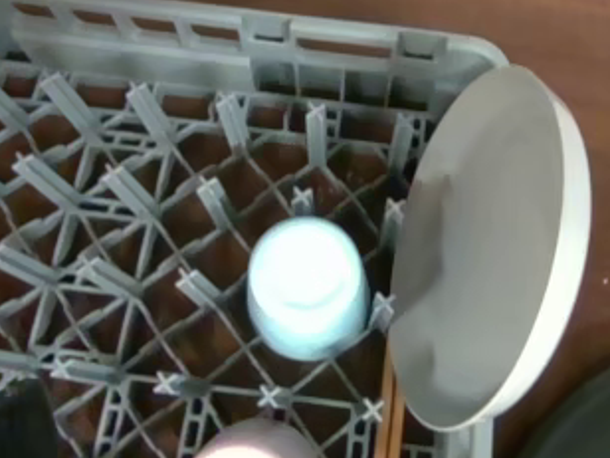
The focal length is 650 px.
What is the Euclidean distance between pixel column 563, row 185 and the blue cup at column 309, row 286, in centimeters? Reply in plain English.
They're about 13.8 centimeters apart.
What distance is the plate at column 492, row 272 from the camera at, in centimeters? Reply in plain English.
Estimated at 32.5 centimeters.
Does the camera see pixel column 563, row 185 from a shorter distance than pixel column 438, row 42? Return a boolean.
True
The chopstick at column 389, row 441 closer than 20 centimeters to the lens? Return a boolean.
False
What depth would a depth sensor at the camera report for pixel column 383, row 125, in centimeters? Reply in plain English.
Roughly 45.8 centimeters from the viewpoint.
Using depth, how far is the plate at column 492, row 272 from the chopstick at column 389, row 441, in centimeters? Reply in plain English.
~13.0 centimeters
Which one's nearer, pixel column 70, row 367 or pixel column 529, row 221? Reply in plain English.
Pixel column 529, row 221 is closest.
Between pixel column 438, row 42 and pixel column 70, row 367, what's the distance, in centimeters? Reply in plain English.
It comes to 27.4 centimeters.
